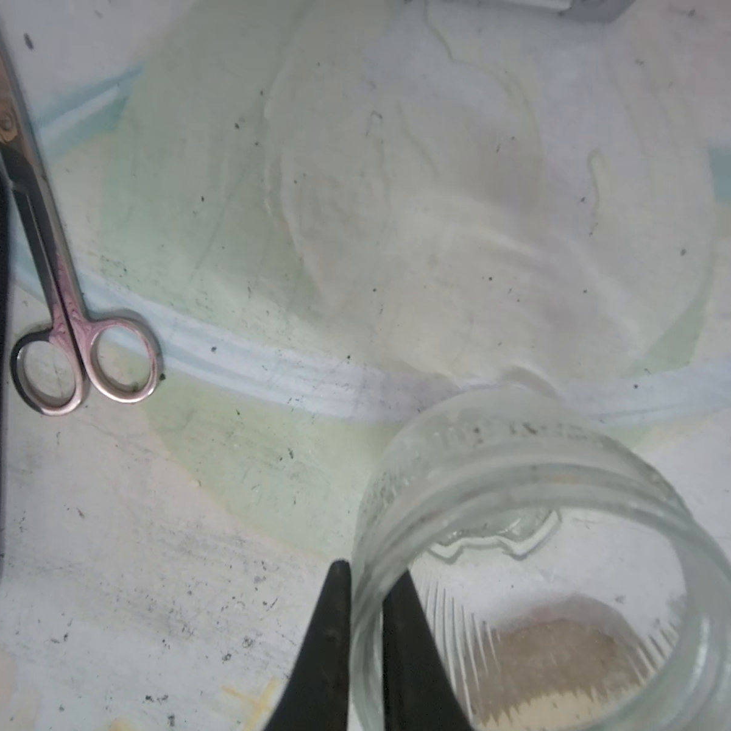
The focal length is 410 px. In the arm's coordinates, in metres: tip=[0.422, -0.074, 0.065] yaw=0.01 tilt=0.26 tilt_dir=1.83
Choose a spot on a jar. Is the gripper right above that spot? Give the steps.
Jar: pixel (588, 610)
Where the gripper would land: (371, 585)
Gap right in the image ~ 0.079 m
Gap up in the image ~ -0.055 m
Image right, in the arm's axes = (cos(yaw), sin(yaw)) = (cos(0.01), sin(0.01)) = (1.000, 0.010)
Image up, in the arm's axes = (-sin(yaw), cos(yaw)) = (-0.010, 1.000)
Move = gap right * image right + gap up * image up = 0.079 * (1.000, 0.010) + (-0.055) * (-0.010, 1.000) = (0.080, -0.054) m
Target = tip + move = (0.422, -0.074) + (0.080, -0.054) = (0.502, -0.128) m
Distance to move = sqrt(0.080**2 + (-0.054)**2) = 0.097 m
Lined up (within 0.02 m)? 0.097 >= 0.02, so no
